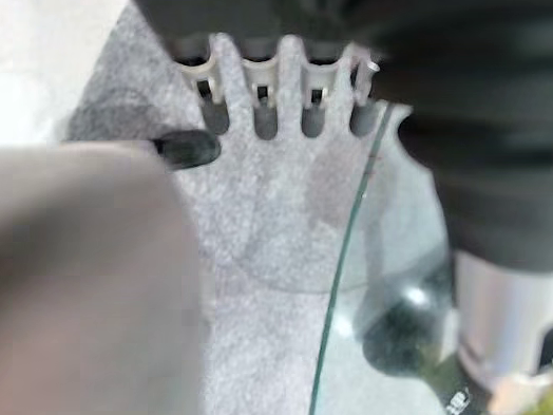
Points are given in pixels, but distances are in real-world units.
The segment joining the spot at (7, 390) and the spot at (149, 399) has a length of 0.052 meters.
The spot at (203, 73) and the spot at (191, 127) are 0.533 meters apart.
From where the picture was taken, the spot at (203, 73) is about 0.112 meters away.
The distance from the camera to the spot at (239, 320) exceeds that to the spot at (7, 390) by 0.603 meters.
